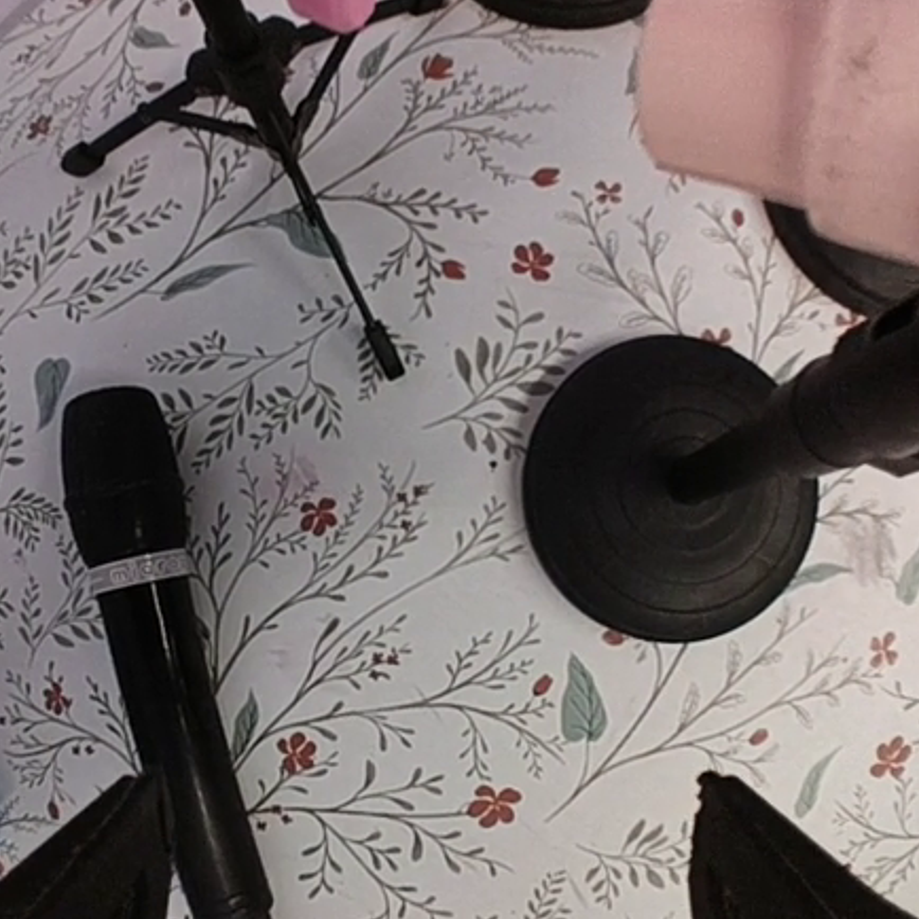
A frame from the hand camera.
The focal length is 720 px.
Suppose the lens faces north horizontally: is the black microphone at (123, 485) more to the east or west of the image centre?
west
If the gripper closed right now aiming at the black microphone at (123, 485), on which side of the black microphone at (123, 485), from the camera's view, would the gripper close, left or right?
right
Between the tripod stand at (246, 58) and the image centre, which has the smaller pixel x-coordinate, the object or the centre?
the object
A hand reaching in from which edge of the photo is less likely to knock the tripod stand at (246, 58), right or left?
right
